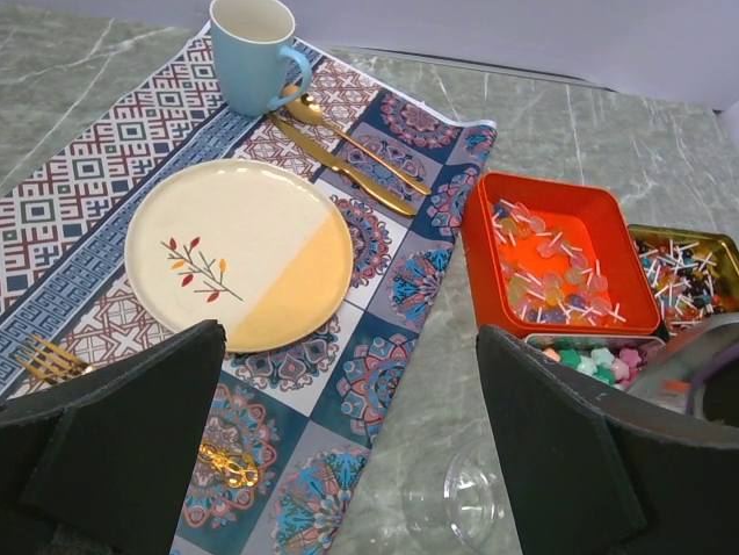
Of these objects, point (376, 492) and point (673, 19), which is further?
point (673, 19)

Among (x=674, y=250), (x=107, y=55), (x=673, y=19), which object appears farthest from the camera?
(x=673, y=19)

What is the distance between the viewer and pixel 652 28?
693 mm

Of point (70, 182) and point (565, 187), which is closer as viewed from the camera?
point (70, 182)

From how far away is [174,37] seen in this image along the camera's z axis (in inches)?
21.59

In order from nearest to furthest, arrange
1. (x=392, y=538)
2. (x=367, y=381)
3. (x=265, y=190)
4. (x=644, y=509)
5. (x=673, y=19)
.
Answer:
(x=644, y=509)
(x=392, y=538)
(x=367, y=381)
(x=265, y=190)
(x=673, y=19)

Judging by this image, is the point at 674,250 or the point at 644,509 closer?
the point at 644,509

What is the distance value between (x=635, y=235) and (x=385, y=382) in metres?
0.38

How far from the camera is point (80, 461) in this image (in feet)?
0.25

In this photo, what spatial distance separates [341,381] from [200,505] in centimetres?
14.7

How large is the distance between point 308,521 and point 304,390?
0.10m

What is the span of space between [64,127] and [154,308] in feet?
0.74

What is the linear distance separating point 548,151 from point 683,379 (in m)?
0.42

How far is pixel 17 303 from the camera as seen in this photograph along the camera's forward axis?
0.36 meters

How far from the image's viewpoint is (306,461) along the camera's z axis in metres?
0.37

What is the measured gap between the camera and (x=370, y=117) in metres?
0.57

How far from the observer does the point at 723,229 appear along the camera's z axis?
2.199 ft

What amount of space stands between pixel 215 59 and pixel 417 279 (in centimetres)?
30.8

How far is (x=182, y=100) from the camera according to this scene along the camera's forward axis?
0.51 metres

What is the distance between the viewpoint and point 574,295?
51.8 centimetres

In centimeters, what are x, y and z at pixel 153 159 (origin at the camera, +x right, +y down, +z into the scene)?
(-22.0, -12.0, 46.1)

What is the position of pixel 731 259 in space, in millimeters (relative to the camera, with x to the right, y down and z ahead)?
(459, -23, 571)

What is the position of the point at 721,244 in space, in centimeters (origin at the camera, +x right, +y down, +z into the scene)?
(45.1, -4.2, 57.8)
